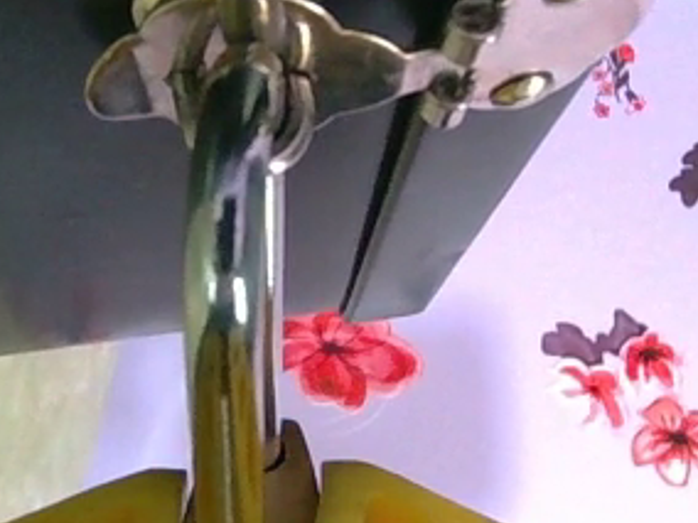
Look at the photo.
Checking: how far is the spot at (242, 104) from the spot at (389, 411), in cm? No need to be exact. Tell me briefly.
Answer: Approximately 63 centimetres.
camera to the spot at (342, 516) longer than camera to the spot at (15, 507)?
Answer: No.
How far is the spot at (15, 507) to the spot at (657, 212), in cm? No need to be exact. Answer in a sentence.
Answer: It's about 51 centimetres.
